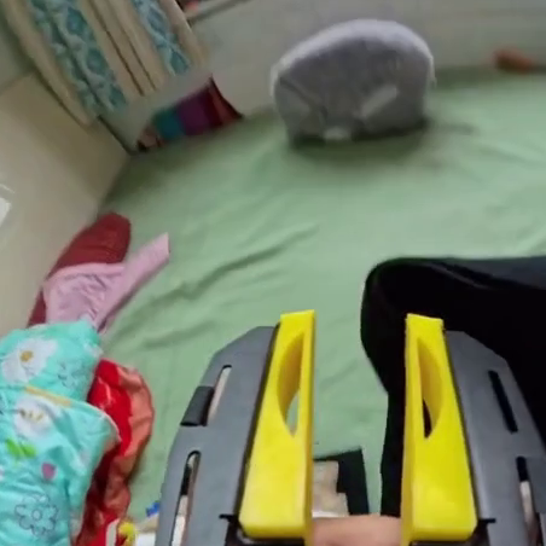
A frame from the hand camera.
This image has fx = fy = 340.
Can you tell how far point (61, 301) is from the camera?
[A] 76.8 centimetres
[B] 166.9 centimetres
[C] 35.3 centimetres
[A]
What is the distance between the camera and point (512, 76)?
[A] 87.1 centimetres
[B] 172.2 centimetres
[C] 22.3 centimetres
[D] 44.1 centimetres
[A]
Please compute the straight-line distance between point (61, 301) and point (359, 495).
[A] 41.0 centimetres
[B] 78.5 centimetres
[B]
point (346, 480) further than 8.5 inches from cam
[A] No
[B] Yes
[B]
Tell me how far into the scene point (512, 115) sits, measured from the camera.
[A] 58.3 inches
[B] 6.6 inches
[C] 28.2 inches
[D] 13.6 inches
[C]
